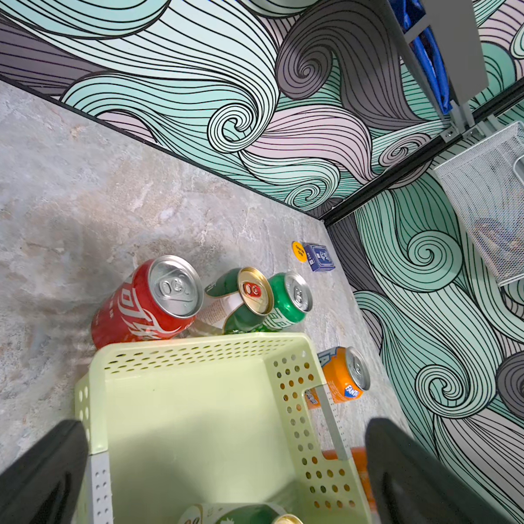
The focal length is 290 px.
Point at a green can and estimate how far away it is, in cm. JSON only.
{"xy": [292, 293], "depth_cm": 36.5}
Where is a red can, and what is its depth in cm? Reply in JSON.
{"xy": [149, 310], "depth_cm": 23.0}
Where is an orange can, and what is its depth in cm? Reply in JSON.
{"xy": [342, 361], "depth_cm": 37.9}
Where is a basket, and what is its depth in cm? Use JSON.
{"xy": [193, 415], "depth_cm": 32.8}
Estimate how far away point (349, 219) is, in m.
0.881
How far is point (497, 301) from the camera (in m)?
0.645
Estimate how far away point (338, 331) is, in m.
0.657
